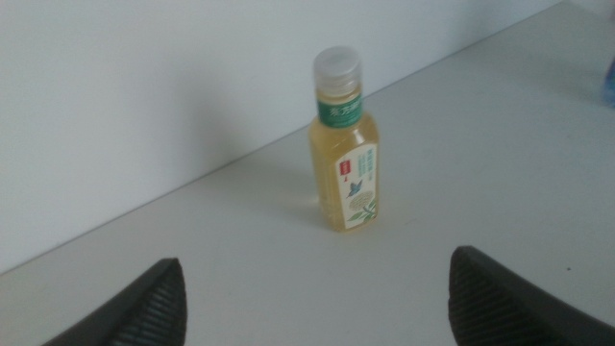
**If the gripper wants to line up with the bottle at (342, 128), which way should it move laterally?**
right

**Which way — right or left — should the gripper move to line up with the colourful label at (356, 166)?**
right

